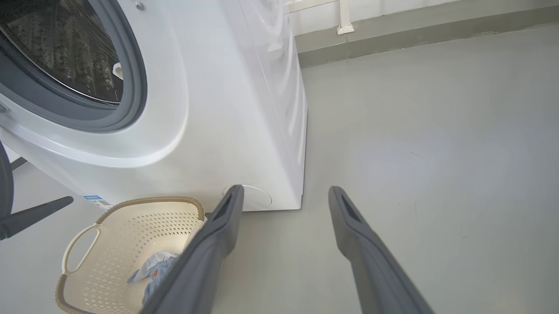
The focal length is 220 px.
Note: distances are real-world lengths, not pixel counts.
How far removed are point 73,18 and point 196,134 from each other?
1.771ft

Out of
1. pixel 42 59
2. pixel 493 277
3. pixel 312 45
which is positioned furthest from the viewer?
pixel 312 45

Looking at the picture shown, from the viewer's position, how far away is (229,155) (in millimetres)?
350

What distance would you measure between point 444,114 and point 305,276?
0.516 m

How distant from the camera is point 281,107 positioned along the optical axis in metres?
0.359

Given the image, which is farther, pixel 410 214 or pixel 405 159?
pixel 405 159

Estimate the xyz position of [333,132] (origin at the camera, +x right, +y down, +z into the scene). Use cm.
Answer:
(15.3, -6.0, 60.8)

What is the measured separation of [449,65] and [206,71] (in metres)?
0.759

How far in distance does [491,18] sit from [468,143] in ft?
1.838

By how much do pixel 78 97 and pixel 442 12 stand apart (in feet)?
3.734

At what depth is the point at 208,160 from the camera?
0.364m

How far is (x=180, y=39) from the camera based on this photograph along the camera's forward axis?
8.69 inches

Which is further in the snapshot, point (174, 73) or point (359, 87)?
point (359, 87)

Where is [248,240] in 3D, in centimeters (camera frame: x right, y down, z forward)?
(-6.8, 19.1, 46.5)

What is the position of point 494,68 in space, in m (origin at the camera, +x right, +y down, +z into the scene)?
(0.617, -0.243, 0.586)

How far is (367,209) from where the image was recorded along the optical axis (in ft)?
1.430

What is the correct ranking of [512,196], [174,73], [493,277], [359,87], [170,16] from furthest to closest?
[359,87] → [512,196] → [493,277] → [174,73] → [170,16]

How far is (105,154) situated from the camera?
0.413 metres

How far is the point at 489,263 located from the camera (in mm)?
318

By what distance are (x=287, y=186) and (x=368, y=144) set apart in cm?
27.1

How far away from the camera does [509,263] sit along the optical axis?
30.9 centimetres

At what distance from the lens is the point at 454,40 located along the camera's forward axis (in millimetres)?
721

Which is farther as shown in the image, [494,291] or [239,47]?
[494,291]
